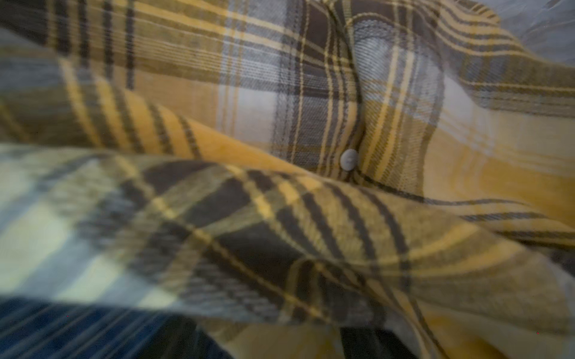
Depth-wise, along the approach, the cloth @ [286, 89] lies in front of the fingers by 3 centimetres.
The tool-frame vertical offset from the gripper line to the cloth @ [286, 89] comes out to 8 centimetres up.
